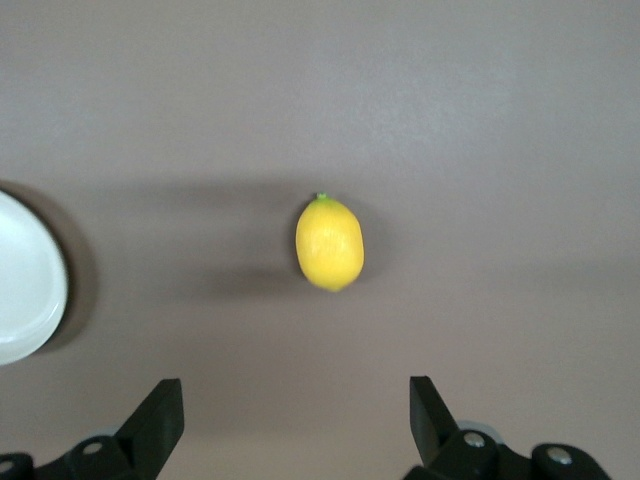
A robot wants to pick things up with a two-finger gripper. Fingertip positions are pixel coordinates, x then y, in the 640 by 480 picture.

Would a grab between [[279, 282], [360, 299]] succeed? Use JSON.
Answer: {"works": false, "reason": "slips"}

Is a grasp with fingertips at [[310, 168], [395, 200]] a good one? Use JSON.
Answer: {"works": false, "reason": "misses"}

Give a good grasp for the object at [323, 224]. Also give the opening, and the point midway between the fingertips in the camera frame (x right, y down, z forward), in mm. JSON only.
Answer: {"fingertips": [[286, 242], [372, 239]], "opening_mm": 84, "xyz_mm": [7, 0, 380]}

